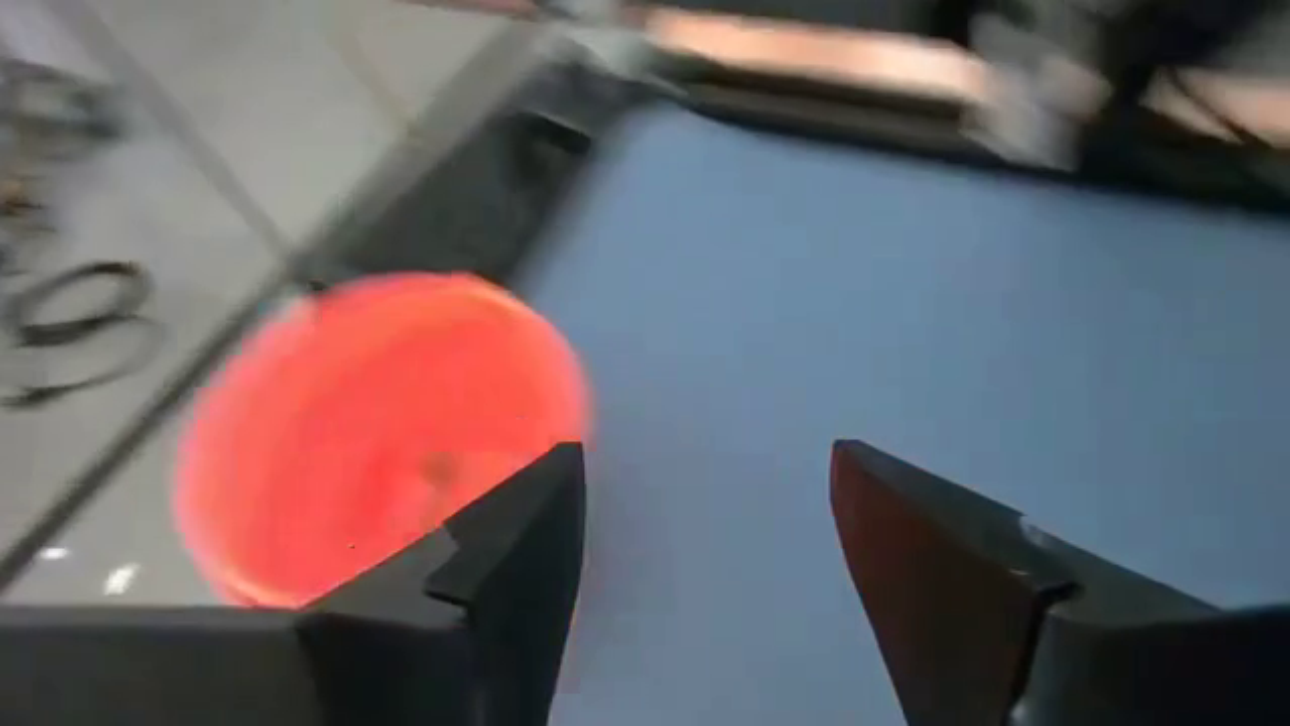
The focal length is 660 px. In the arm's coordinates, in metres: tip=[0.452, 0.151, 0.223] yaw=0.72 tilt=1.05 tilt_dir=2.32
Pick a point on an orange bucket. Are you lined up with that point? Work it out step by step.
Orange bucket: at (383, 444)
Where the gripper would land if it went straight down: below the image
Error right in the image ≈ -0.153 m
Error up in the image ≈ 0.125 m
Image right, in the arm's axes = (cos(yaw), sin(yaw)) = (cos(0.72), sin(0.72)) = (0.752, 0.659)
Image up, in the arm's axes = (-sin(yaw), cos(yaw)) = (-0.659, 0.752)
Move = error right · image right + error up · image up = -0.153 · (0.752, 0.659) + 0.125 · (-0.659, 0.752) = (-0.197, -0.007) m
Target = tip + move = (0.452, 0.151) + (-0.197, -0.007) = (0.255, 0.144) m
Distance to move = √((-0.197)² + (-0.007)²) = 0.197 m
Lined up (within 0.02 m)? 0.197 ≥ 0.02, so no
